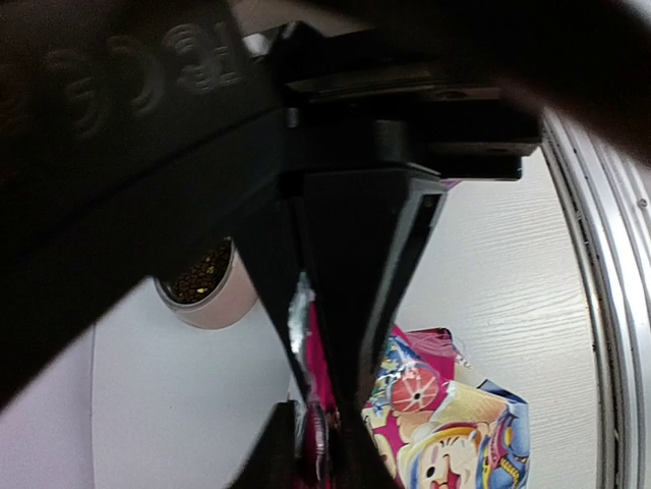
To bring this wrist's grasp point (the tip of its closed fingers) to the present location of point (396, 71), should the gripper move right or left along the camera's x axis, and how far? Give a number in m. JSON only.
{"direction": "right", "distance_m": 0.017}

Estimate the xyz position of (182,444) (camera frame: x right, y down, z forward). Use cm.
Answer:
(-17.6, 27.1, 37.8)

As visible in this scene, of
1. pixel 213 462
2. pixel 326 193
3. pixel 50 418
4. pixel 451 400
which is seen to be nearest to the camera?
pixel 326 193

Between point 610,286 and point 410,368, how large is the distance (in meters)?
0.30

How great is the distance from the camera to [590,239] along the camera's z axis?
292 mm

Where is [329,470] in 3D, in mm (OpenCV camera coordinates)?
(3, 59, 74)

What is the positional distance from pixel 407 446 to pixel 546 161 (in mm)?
367

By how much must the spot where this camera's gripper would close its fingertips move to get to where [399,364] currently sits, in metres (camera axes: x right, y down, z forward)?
(0.032, -0.005, 0.031)

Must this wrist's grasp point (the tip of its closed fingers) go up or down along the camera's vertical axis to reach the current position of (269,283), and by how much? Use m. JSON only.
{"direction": "up", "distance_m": 0.041}

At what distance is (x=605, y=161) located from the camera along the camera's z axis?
30.1 centimetres

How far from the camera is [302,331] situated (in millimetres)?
87

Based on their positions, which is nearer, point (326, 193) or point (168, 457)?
point (326, 193)

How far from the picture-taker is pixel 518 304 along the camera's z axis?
0.31 m

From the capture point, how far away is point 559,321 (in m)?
0.28

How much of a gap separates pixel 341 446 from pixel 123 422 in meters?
0.52

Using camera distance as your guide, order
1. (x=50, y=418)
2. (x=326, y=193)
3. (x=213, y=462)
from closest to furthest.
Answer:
(x=326, y=193) → (x=213, y=462) → (x=50, y=418)

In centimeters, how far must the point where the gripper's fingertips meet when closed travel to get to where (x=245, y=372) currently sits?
32.2

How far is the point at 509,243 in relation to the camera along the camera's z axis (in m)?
0.33

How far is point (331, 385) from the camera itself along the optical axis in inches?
3.57

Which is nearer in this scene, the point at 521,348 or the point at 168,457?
the point at 521,348

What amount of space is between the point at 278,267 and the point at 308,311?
1.3cm

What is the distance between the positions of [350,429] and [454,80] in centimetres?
8.2

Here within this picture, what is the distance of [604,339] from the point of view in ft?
0.84

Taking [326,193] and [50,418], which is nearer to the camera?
[326,193]

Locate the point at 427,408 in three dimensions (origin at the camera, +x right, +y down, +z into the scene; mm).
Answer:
(45, 68, 124)

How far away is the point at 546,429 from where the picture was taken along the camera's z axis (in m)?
0.25
